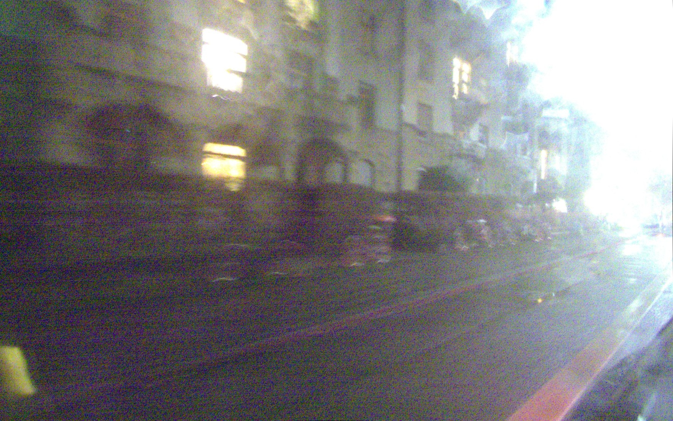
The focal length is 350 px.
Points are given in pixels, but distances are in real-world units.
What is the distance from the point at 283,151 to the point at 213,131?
2398 mm

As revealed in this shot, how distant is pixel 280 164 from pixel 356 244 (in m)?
4.90

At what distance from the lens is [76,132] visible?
8136 millimetres

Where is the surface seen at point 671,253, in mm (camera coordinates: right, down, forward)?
(11911, 1594, 12220)

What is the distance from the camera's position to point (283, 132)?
463 inches

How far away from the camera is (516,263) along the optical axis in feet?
31.2

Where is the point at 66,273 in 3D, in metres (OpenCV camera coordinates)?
(-3.84, 0.93, 5.03)

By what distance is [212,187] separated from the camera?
6.38 metres

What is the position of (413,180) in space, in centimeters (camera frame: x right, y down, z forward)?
(461, -141, 1977)

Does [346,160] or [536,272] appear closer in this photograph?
[536,272]

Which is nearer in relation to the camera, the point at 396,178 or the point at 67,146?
the point at 67,146

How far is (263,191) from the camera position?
6.95m

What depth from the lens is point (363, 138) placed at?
1708cm

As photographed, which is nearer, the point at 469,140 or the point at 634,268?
the point at 634,268

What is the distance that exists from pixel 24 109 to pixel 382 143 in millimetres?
13917

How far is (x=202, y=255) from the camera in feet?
21.0

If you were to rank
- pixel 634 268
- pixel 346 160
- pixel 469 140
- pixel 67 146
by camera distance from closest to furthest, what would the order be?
pixel 67 146
pixel 634 268
pixel 346 160
pixel 469 140

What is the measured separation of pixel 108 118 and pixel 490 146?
24351 millimetres

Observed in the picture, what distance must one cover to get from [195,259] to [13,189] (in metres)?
2.68

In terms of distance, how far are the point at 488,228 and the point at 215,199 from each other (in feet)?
34.2

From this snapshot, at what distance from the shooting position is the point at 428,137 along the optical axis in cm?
2118

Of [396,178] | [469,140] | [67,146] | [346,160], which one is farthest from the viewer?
[469,140]

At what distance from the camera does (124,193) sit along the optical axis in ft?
17.7
